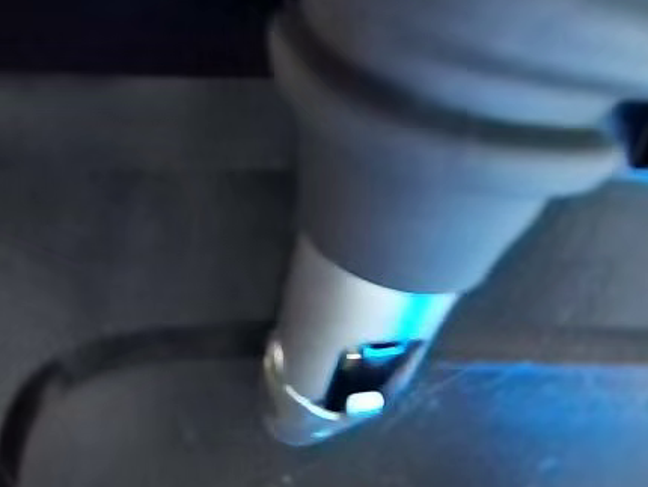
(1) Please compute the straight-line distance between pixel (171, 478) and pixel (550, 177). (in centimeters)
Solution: 11.5
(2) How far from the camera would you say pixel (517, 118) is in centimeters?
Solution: 9.1
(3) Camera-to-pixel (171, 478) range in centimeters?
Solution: 12.0
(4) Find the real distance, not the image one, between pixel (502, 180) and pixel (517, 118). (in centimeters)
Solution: 1.2
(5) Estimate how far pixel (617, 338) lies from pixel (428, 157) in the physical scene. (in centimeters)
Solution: 8.2
